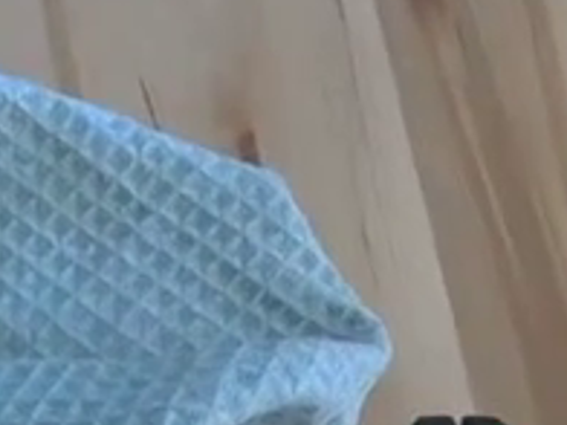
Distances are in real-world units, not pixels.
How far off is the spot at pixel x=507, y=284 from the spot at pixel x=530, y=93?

60 millimeters

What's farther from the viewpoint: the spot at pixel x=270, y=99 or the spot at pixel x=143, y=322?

the spot at pixel x=270, y=99

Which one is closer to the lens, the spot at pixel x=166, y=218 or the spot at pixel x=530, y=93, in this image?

the spot at pixel x=166, y=218

